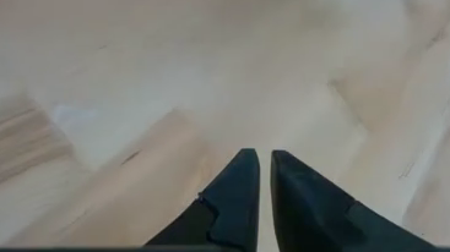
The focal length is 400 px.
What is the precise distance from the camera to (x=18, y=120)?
152 millimetres

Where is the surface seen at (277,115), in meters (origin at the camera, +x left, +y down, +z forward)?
(-0.029, -0.006, 0.219)

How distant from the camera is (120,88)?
17.7 centimetres

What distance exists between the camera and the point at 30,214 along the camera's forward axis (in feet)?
0.478

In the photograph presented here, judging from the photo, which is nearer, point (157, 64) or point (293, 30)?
point (157, 64)

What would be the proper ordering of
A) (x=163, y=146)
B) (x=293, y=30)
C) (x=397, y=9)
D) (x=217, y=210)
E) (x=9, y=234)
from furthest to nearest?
(x=397, y=9)
(x=293, y=30)
(x=163, y=146)
(x=9, y=234)
(x=217, y=210)

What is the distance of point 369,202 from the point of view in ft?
0.771

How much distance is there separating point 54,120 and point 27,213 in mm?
36

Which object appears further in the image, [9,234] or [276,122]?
[276,122]

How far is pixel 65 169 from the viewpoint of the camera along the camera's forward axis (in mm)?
156

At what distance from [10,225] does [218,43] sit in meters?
0.129

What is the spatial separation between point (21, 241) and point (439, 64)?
323 mm

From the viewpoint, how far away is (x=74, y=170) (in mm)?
157

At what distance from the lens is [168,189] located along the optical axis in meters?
0.175

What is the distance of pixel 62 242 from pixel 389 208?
18.4 centimetres

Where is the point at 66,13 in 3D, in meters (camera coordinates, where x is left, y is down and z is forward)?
(0.070, -0.050, 0.174)

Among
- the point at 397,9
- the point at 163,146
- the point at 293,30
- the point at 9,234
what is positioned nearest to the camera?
the point at 9,234

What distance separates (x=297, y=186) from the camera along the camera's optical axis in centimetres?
8.1

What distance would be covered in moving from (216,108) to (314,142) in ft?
0.209

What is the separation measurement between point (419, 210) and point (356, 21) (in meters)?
0.136

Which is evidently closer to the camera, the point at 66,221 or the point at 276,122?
the point at 66,221

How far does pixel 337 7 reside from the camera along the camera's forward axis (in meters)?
0.277

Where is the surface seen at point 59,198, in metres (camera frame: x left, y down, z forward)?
(0.062, 0.027, 0.152)
